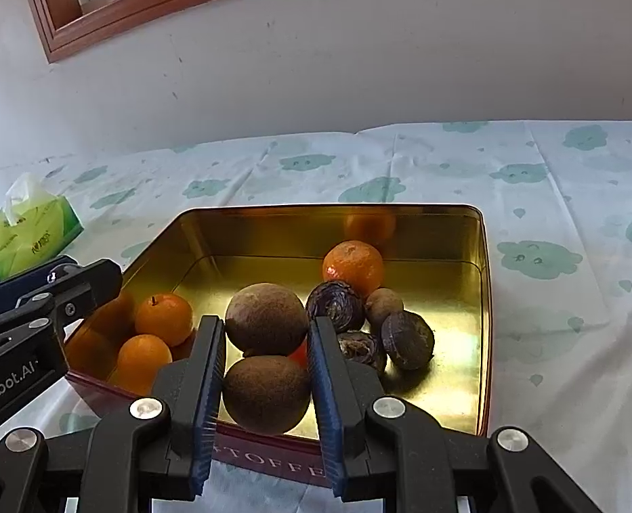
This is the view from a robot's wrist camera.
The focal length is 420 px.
Q: What depth does the camera see the brown round fruit @ [266, 393] at? Report lengths in centimeters. Number only.
A: 10.6
Q: What's the camera depth reading for the gold tin tray @ [469, 344]? Report lengths in centimeters. Number only.
A: 23.5
Q: If you measured from the camera, how much farther would the point at [387, 81] be than the point at [85, 296]? Report lengths in centimeters. Number only.
A: 45.1
Q: Tell me the distance between the point at [387, 81] and the brown round fruit @ [266, 393]. Report lengths in centimeters. Number only.
A: 59.3
Q: I'd like the distance from the camera to the green tissue pack @ [25, 236]. Report lengths in centimeters. Number only.
A: 37.7
Q: I need to know which of the point at [364, 329] and the point at [412, 413] is farther from the camera.
A: point at [364, 329]
